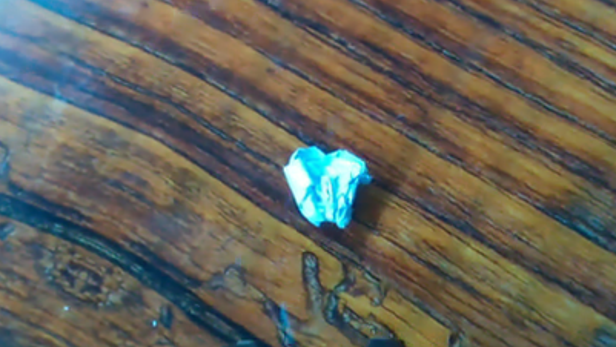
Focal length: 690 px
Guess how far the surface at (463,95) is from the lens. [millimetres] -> ~317mm
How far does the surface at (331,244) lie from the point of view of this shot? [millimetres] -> ~324mm
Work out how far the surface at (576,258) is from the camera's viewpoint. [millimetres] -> ~318mm
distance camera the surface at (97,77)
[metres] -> ~0.326m
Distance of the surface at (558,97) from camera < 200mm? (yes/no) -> No
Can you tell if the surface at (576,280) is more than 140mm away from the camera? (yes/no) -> Yes
